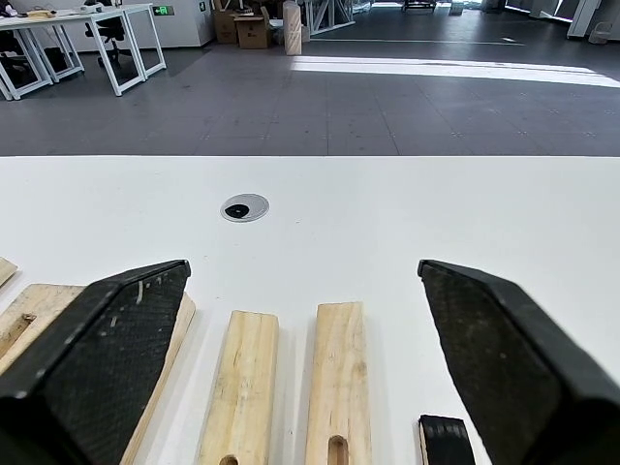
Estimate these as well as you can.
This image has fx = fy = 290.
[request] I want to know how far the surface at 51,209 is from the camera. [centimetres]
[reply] The z-distance from the camera to the surface at 51,209 is 36.5 centimetres.
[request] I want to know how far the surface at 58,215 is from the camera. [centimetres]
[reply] The z-distance from the camera to the surface at 58,215 is 35.7 centimetres.
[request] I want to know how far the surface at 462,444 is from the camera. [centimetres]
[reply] The z-distance from the camera to the surface at 462,444 is 17.0 centimetres.
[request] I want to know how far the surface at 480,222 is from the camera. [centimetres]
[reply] The z-distance from the camera to the surface at 480,222 is 32.5 centimetres.
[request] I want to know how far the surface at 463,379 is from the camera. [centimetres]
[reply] The z-distance from the camera to the surface at 463,379 is 7.4 centimetres.
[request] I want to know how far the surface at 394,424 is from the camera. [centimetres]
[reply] The z-distance from the camera to the surface at 394,424 is 18.6 centimetres.
